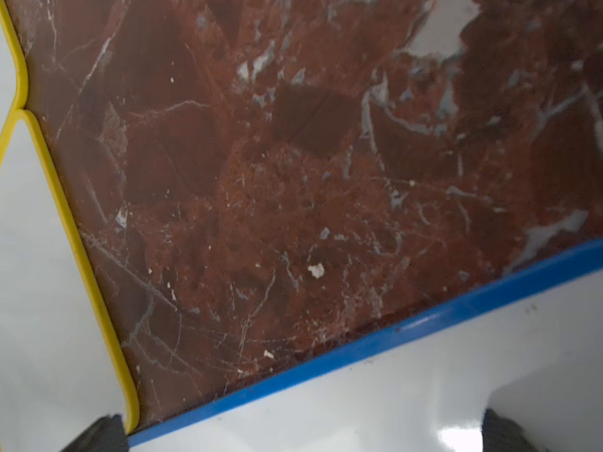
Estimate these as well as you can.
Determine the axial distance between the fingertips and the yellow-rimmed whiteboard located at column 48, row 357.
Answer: 140 mm
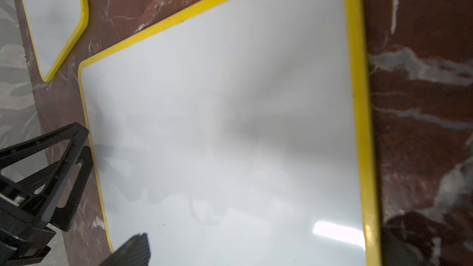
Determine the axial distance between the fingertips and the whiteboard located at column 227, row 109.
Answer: 60 mm
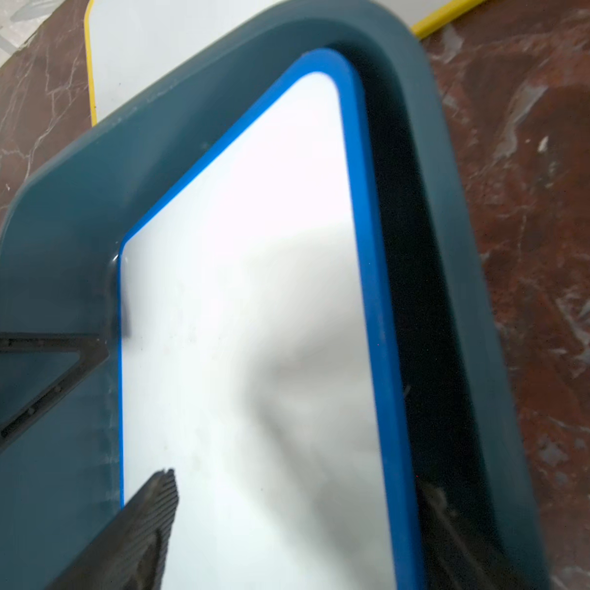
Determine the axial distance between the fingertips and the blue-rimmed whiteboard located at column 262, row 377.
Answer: 42 mm
